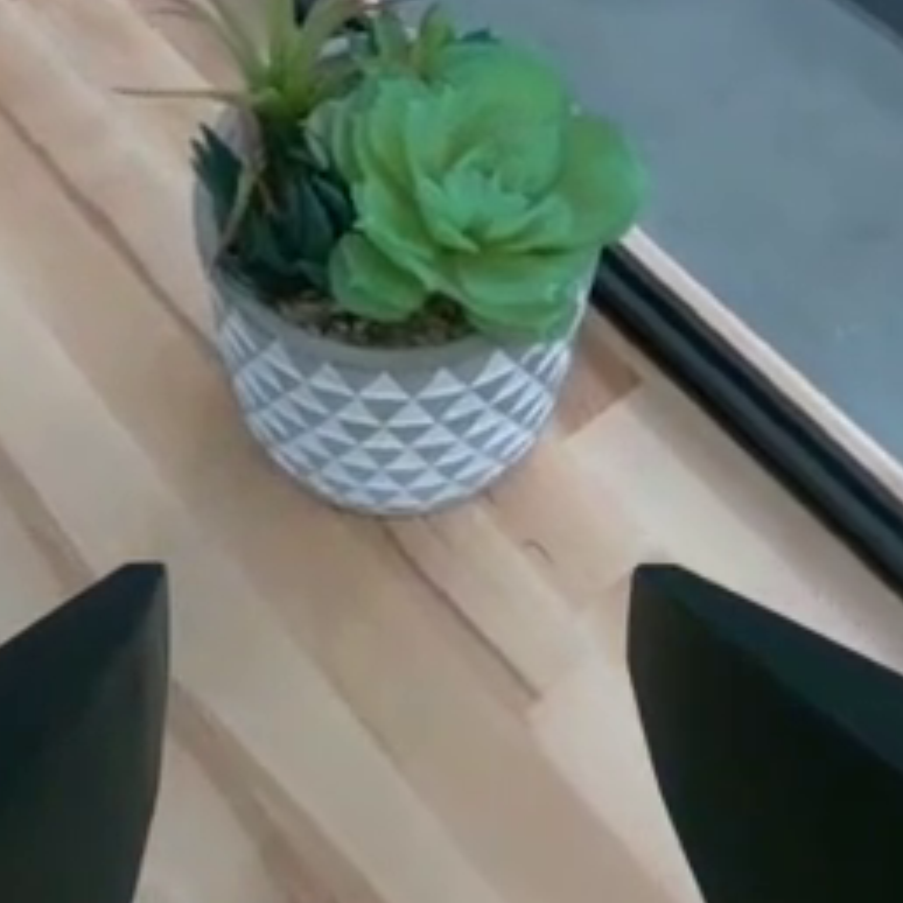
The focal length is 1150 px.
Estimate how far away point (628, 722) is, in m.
0.41
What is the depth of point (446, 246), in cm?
32.4
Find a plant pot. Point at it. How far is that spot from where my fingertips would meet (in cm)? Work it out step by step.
Where the fingertips would meet: pixel (426, 629), depth: about 10.9 cm
Plant pot: pixel (397, 432), depth: about 37.2 cm
Forward = object depth - fingertip depth = 37.2 - 10.9 = 26.3 cm
Right of the fingertips: about 1.6 cm
Down from the fingertips: about -1.9 cm
Distance = sqrt(forward^2 + right^2 + down^2) = sqrt(26.3^2 + 1.6^2 + (-1.9)^2) = 26.4 cm
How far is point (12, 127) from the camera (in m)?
0.54
